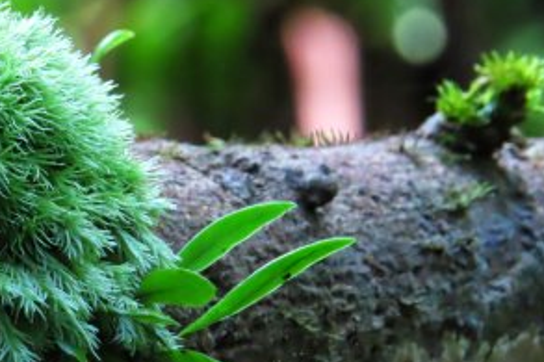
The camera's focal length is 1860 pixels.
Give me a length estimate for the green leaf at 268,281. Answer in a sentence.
It's 35 mm long.
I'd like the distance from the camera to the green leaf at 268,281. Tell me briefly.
Roughly 332 mm.
